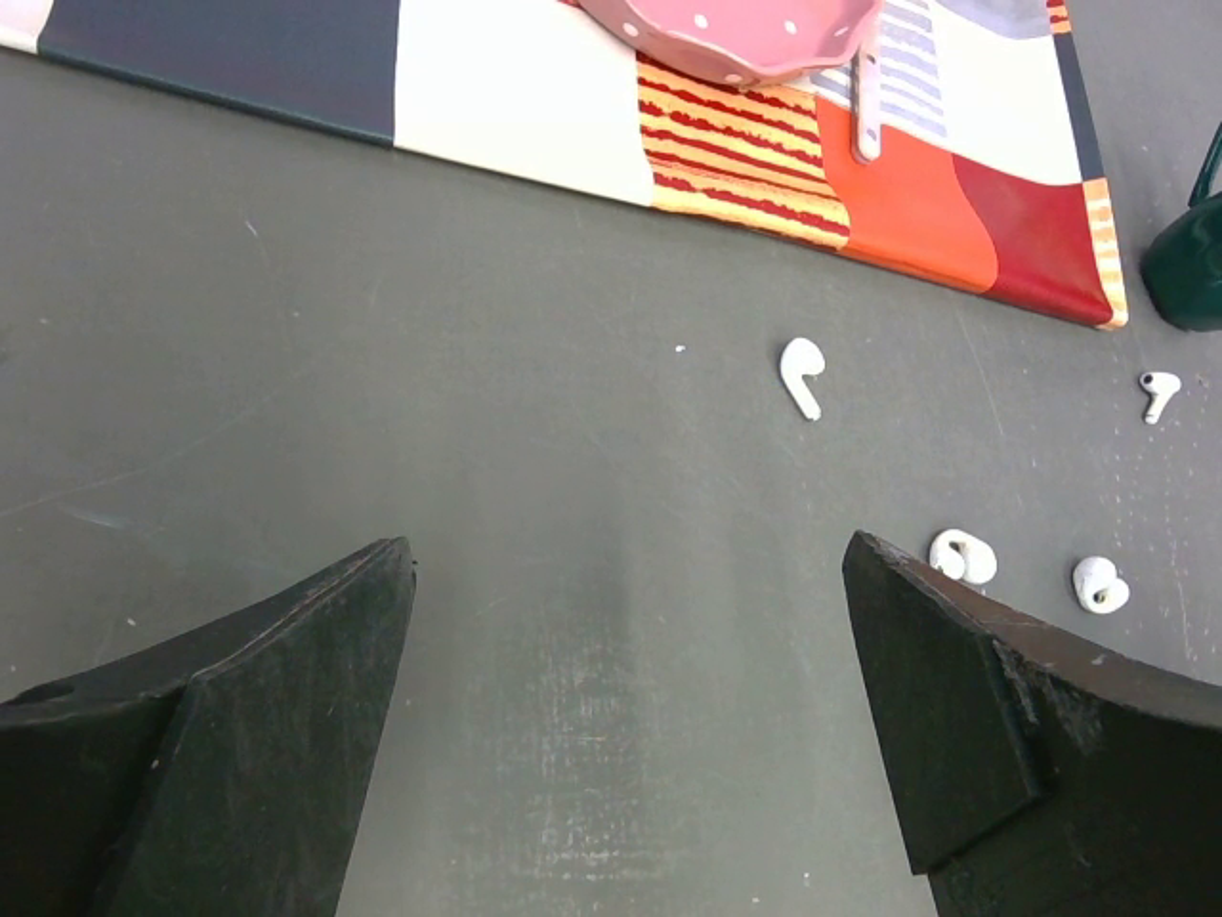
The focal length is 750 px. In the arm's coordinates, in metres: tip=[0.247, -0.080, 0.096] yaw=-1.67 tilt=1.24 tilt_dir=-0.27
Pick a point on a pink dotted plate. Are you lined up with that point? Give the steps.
Pink dotted plate: pixel (736, 42)
Where the gripper would land, going straight down: (499, 606)
Gap right in the image ≈ 0.083 m
Gap up in the image ≈ 0.238 m
Image right, in the arm's axes = (cos(yaw), sin(yaw)) = (cos(-1.67), sin(-1.67)) = (-0.099, -0.995)
Image up, in the arm's axes = (-sin(yaw), cos(yaw)) = (0.995, -0.099)
Move = gap right × image right + gap up × image up = 0.083 × (-0.099, -0.995) + 0.238 × (0.995, -0.099) = (0.229, -0.106) m
New position = tip + move = (0.247, -0.080) + (0.229, -0.106) = (0.476, -0.186) m
Length of the move = √(0.229² + (-0.106)²) = 0.252 m
Lined up (within 0.02 m)? 0.252 ≥ 0.02, so no
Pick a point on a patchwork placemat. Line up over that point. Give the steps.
Patchwork placemat: pixel (982, 199)
Where the gripper would land, going straight down: (499, 606)
Gap right in the image ≈ 0.236 m
Gap up in the image ≈ 0.216 m
Image right, in the arm's axes = (cos(yaw), sin(yaw)) = (cos(-1.67), sin(-1.67)) = (-0.099, -0.995)
Image up, in the arm's axes = (-sin(yaw), cos(yaw)) = (0.995, -0.099)
Move = gap right × image right + gap up × image up = 0.236 × (-0.099, -0.995) + 0.216 × (0.995, -0.099) = (0.192, -0.256) m
New position = tip + move = (0.247, -0.080) + (0.192, -0.256) = (0.439, -0.336) m
Length of the move = √(0.192² + (-0.256)²) = 0.320 m
Lined up already (within 0.02 m)? 0.320 ≥ 0.02, so no
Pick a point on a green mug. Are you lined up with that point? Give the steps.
Green mug: pixel (1180, 266)
Where the gripper would land, going straight down: (499, 606)
Gap right in the image ≈ 0.383 m
Gap up in the image ≈ 0.213 m
Image right, in the arm's axes = (cos(yaw), sin(yaw)) = (cos(-1.67), sin(-1.67)) = (-0.099, -0.995)
Image up, in the arm's axes = (-sin(yaw), cos(yaw)) = (0.995, -0.099)
Move = gap right × image right + gap up × image up = 0.383 × (-0.099, -0.995) + 0.213 × (0.995, -0.099) = (0.174, -0.402) m
New position = tip + move = (0.247, -0.080) + (0.174, -0.402) = (0.421, -0.482) m
Length of the move = √(0.174² + (-0.402)²) = 0.438 m
Lined up (within 0.02 m)? 0.438 ≥ 0.02, so no
